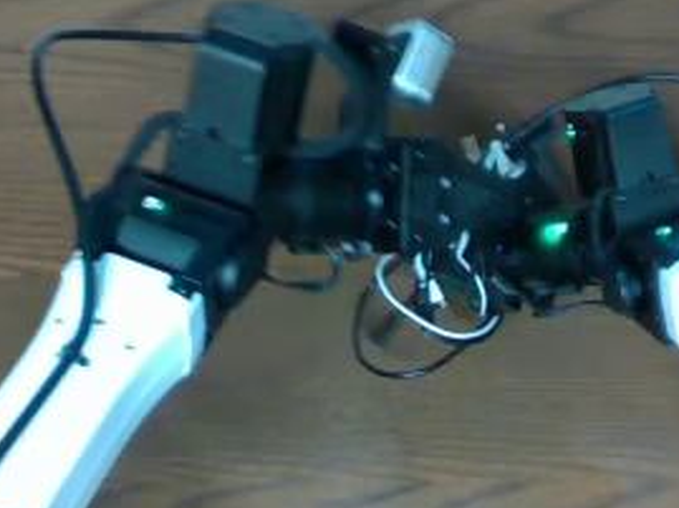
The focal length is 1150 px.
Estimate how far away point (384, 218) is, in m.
0.64
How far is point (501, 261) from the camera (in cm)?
78.8
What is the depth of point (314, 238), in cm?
63.3
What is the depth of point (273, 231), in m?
0.58
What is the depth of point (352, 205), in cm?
62.7
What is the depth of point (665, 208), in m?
0.72
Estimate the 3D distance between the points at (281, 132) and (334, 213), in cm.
6.0
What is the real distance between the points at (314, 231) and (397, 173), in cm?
5.5
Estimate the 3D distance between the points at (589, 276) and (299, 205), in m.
0.26
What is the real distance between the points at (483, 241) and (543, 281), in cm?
5.4
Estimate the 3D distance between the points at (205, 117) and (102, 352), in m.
0.14
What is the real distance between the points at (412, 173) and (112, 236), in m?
0.17
